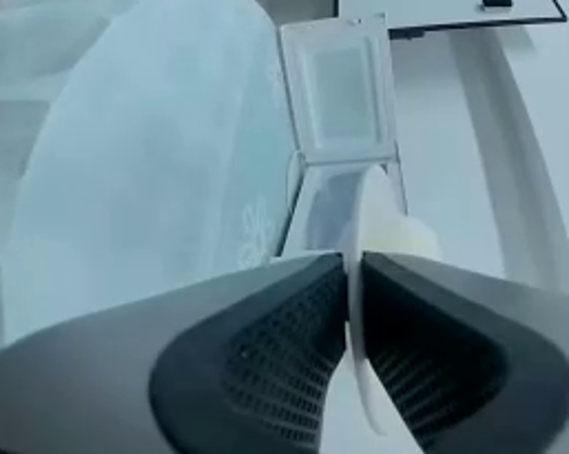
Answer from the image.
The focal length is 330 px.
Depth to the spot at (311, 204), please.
Around 30.3 inches.
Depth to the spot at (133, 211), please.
Around 12.6 inches.
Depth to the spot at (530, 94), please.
Around 36.0 inches.
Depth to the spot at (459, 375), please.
Around 2.8 inches.
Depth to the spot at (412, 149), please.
Around 45.5 inches.
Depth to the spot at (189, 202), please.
Around 16.1 inches.
